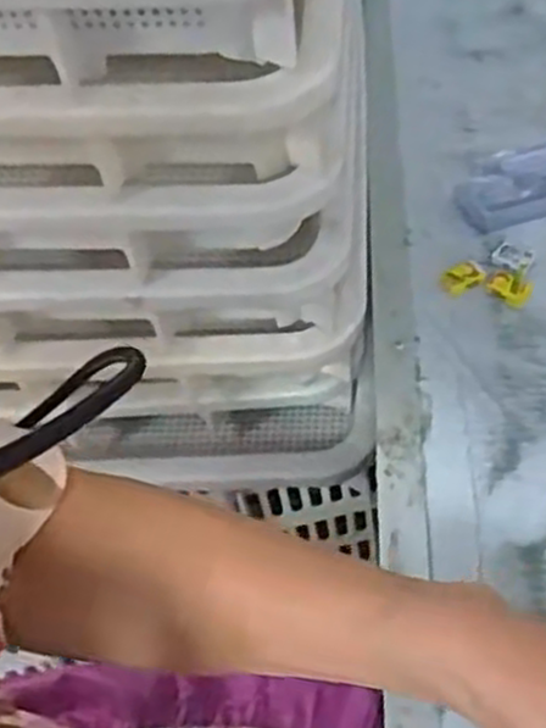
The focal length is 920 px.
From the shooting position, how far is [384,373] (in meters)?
0.542

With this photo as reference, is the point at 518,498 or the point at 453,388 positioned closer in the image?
the point at 518,498

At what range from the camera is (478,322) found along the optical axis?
1.825 feet

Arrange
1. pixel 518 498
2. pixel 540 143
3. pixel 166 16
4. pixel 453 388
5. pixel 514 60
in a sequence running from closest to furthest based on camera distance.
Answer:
pixel 166 16, pixel 518 498, pixel 453 388, pixel 540 143, pixel 514 60

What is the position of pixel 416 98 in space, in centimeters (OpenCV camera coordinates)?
(11.7, -21.7, 73.6)

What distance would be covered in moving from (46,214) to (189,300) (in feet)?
0.296

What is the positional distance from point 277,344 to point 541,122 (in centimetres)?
30.0

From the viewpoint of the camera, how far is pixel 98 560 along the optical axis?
35.4 cm

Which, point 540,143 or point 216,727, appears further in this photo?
point 540,143

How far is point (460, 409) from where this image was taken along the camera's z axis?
20.17 inches

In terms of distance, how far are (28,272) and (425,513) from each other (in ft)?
0.850

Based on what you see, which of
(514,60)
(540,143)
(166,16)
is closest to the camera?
(166,16)

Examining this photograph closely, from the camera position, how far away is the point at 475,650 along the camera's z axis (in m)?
0.325

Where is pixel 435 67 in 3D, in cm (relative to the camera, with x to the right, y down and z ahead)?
(13.9, -25.4, 77.0)

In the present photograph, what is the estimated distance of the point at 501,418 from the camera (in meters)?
0.507

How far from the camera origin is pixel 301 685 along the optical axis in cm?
52.7

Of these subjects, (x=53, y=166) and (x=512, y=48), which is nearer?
(x=53, y=166)

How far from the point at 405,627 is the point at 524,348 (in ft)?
0.836

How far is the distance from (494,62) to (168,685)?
555 millimetres

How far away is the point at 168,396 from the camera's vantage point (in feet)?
2.120

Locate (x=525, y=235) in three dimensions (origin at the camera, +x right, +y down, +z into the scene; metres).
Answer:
(0.168, -0.085, 0.594)

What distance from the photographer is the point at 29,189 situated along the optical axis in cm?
48.6

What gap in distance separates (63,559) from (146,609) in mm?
36
